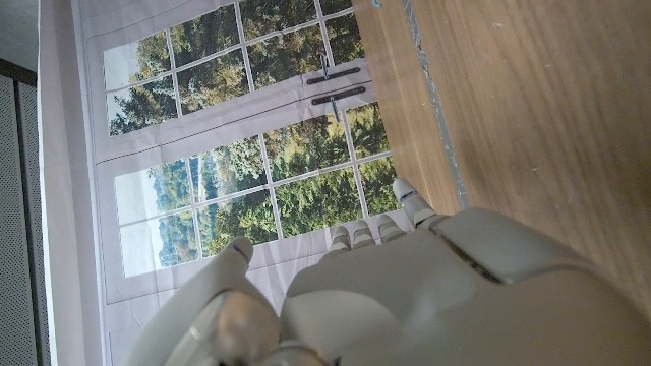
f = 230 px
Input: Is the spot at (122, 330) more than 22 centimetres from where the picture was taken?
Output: yes
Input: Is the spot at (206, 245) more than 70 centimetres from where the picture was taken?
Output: no
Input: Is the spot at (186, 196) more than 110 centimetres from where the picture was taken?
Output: no
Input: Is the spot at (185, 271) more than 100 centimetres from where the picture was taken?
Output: no
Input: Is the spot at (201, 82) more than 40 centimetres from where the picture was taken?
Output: yes
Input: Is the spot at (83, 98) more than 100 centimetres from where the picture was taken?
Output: no
